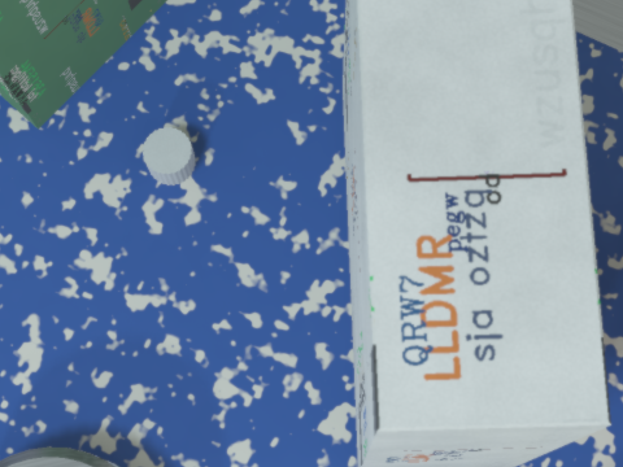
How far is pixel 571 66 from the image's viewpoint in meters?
0.36

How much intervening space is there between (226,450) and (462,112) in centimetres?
22.1

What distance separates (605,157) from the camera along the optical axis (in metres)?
0.55

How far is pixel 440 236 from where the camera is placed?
0.35 metres

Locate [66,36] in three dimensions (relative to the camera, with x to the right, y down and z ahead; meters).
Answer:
(-0.098, -0.079, 0.514)

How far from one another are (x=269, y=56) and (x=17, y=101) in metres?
0.11

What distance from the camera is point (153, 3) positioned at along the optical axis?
22.02 inches

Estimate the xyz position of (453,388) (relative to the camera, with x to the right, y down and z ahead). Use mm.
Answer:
(37, 40, 337)

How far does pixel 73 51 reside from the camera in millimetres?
528

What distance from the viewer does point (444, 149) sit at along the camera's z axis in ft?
1.16

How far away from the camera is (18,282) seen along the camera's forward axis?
0.54 m

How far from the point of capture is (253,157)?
552 mm

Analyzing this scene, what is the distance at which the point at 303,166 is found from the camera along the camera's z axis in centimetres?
55.1

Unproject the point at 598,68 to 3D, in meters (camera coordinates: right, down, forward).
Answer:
(0.124, -0.072, 0.560)
